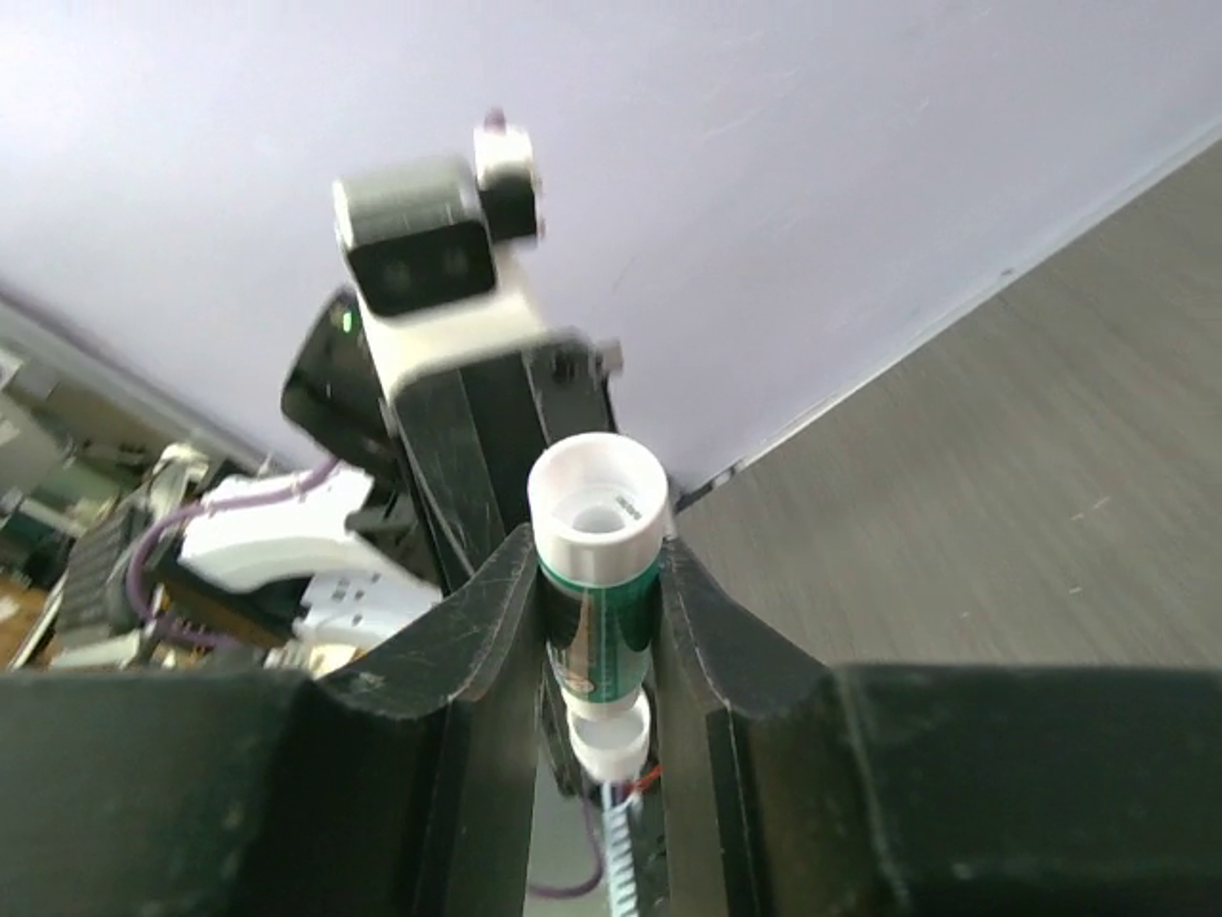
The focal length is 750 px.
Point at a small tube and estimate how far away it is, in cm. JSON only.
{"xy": [596, 488], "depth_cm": 11.4}
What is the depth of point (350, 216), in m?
0.209
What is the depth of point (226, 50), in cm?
56.1
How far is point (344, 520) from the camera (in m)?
0.397
